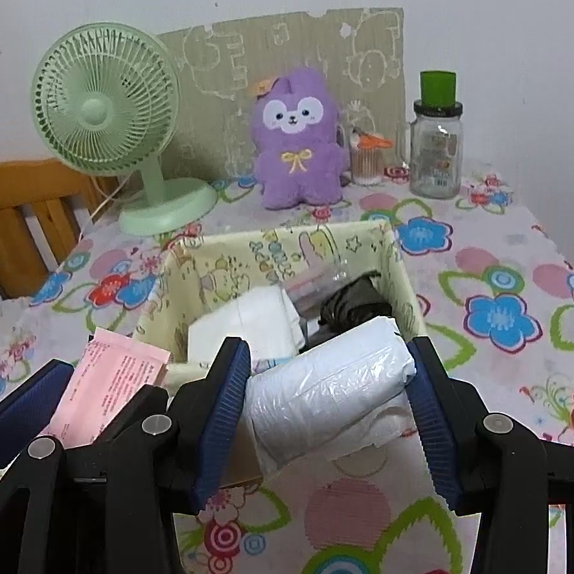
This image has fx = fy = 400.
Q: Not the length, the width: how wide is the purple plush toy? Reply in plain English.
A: About 12.4 centimetres.
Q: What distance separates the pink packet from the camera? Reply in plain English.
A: Looks like 12.7 centimetres.
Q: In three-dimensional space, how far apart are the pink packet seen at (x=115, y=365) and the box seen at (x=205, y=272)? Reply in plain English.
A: Best guess: 23.4 centimetres.
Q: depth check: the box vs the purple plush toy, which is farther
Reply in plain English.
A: My answer is the purple plush toy.
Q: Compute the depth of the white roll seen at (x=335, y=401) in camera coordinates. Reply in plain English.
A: 10.4 centimetres or so.
